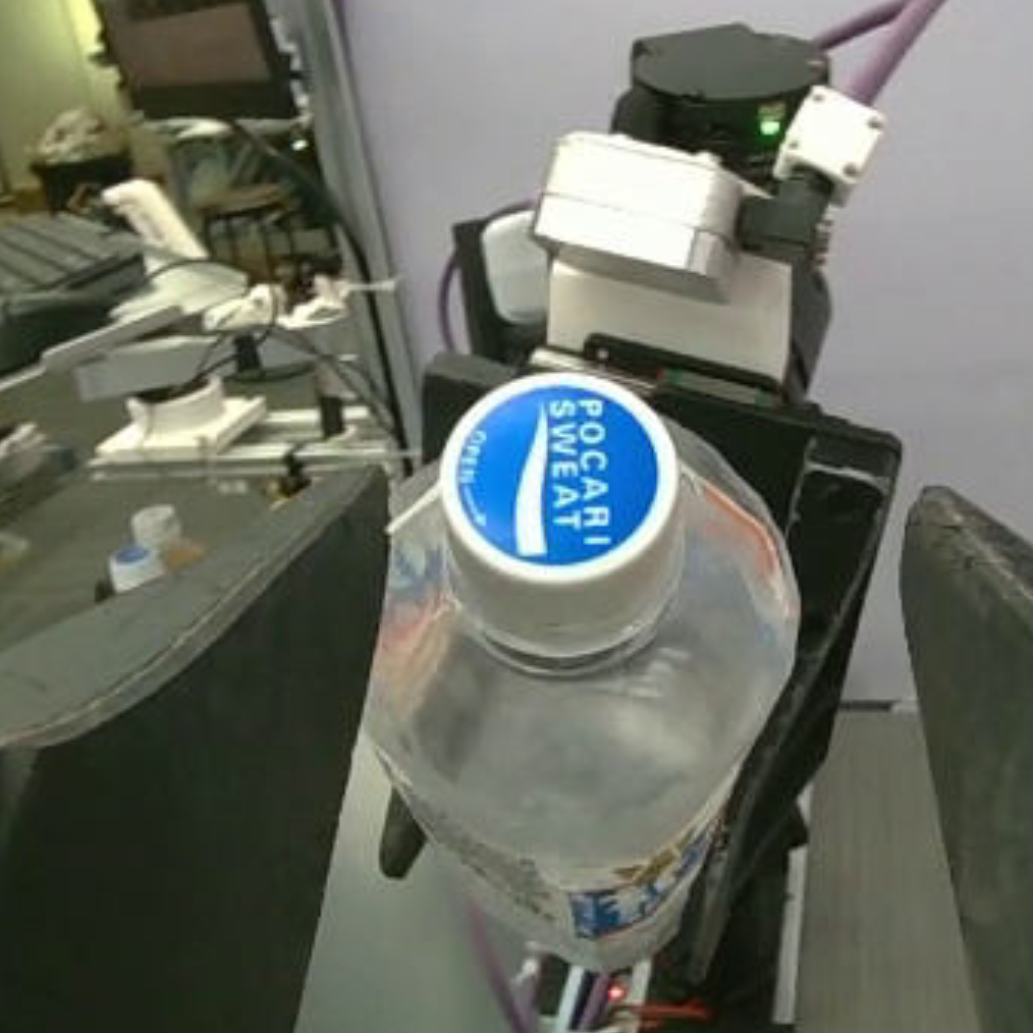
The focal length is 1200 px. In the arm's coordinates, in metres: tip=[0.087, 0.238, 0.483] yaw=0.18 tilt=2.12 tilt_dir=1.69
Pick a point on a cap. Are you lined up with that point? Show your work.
Cap: pixel (560, 481)
Spot straight below the gripper: (639, 497)
Error right in the picture: about -0.009 m
Error up in the picture: about -0.003 m
Picture right, in the arm's axes = (cos(yaw), sin(yaw)) = (cos(0.18), sin(0.18)) = (0.984, 0.179)
Picture up, in the arm's axes = (-sin(yaw), cos(yaw)) = (-0.179, 0.984)
Move = error right * picture right + error up * picture up = -0.009 * (0.984, 0.179) + (-0.003) * (-0.179, 0.984) = (-0.008, -0.005) m
Target = tip + move = (0.087, 0.238) + (-0.008, -0.005) = (0.079, 0.233) m
Distance to move = sqrt((-0.008)^2 + (-0.005)^2) = 0.009 m
Lined up (within 0.02 m)? 0.009 < 0.02, so yes
